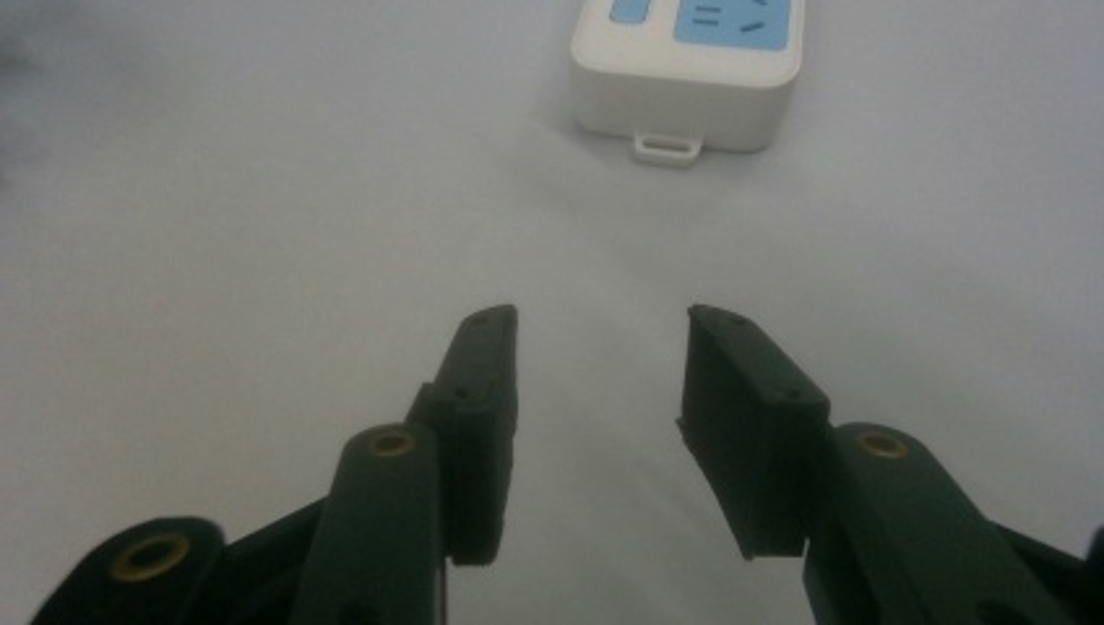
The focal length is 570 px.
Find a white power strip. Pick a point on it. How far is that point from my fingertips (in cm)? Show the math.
Where the fingertips would meet: at (595, 345), depth ≈ 11.2 cm
White power strip: at (683, 63), depth ≈ 17.0 cm
Forward = object depth - fingertip depth = 17.0 - 11.2 = 5.8 cm
Right of the fingertips ≈ 3.1 cm
Down from the fingertips ≈ -8.2 cm
Distance = √(forward² + right² + down²) = √(5.8² + 3.1² + (-8.2)²) = 10.5 cm
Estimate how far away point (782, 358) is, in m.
0.08
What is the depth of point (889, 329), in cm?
16.1
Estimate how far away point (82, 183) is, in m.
0.21
